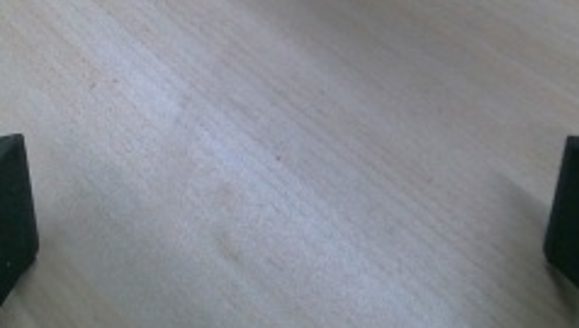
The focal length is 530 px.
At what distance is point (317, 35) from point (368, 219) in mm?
43

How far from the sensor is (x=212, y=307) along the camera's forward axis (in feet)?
0.31

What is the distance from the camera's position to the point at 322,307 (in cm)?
9.5

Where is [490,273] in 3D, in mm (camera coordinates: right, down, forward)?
(36, 19, 100)

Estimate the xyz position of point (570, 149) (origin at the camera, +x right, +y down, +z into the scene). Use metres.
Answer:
(0.042, -0.002, 0.082)

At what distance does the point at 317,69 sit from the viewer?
11.4 cm

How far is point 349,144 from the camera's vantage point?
0.11 meters

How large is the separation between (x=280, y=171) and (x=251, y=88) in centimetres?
1.9

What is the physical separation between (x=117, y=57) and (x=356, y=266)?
6.5 centimetres

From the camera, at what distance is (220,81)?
11.1cm

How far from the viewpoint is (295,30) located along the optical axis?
117mm

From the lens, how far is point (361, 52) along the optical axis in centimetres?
11.6

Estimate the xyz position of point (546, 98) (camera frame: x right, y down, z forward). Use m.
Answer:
(0.054, -0.014, 0.116)

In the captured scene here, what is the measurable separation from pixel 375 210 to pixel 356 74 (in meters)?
0.03

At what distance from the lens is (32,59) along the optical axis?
0.11 meters

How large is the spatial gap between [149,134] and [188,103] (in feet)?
0.03

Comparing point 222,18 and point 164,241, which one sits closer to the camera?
point 164,241

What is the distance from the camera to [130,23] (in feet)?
0.38

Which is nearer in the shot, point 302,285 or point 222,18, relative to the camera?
point 302,285

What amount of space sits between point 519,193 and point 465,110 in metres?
0.02
